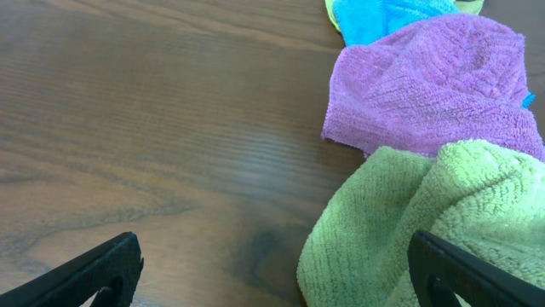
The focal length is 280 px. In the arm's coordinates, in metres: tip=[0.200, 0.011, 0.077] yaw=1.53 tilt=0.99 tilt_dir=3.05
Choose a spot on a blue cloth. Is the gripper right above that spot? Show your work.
Blue cloth: pixel (370, 18)
Where the gripper would land: (257, 285)
Error right in the image ≈ 0.100 m
Error up in the image ≈ 0.233 m
Image right, in the arm's axes = (cos(yaw), sin(yaw)) = (cos(1.53), sin(1.53)) = (0.041, 0.999)
Image up, in the arm's axes = (-sin(yaw), cos(yaw)) = (-0.999, 0.041)
Move = error right * image right + error up * image up = 0.100 * (0.041, 0.999) + 0.233 * (-0.999, 0.041) = (-0.229, 0.109) m
Goal = tip + move = (0.200, 0.011) + (-0.229, 0.109) = (-0.029, 0.120) m
Length of the move = sqrt((-0.229)^2 + 0.109^2) = 0.254 m
Lined up (within 0.02 m)? 0.254 >= 0.02, so no
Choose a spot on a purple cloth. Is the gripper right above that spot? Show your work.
Purple cloth: pixel (428, 89)
Where the gripper would land: (257, 285)
Error right in the image ≈ 0.108 m
Error up in the image ≈ 0.116 m
Image right, in the arm's axes = (cos(yaw), sin(yaw)) = (cos(1.53), sin(1.53)) = (0.041, 0.999)
Image up, in the arm's axes = (-sin(yaw), cos(yaw)) = (-0.999, 0.041)
Move = error right * image right + error up * image up = 0.108 * (0.041, 0.999) + 0.116 * (-0.999, 0.041) = (-0.111, 0.113) m
Goal = tip + move = (0.200, 0.011) + (-0.111, 0.113) = (0.089, 0.124) m
Length of the move = sqrt((-0.111)^2 + 0.113^2) = 0.158 m
Lined up (within 0.02 m)? 0.158 >= 0.02, so no
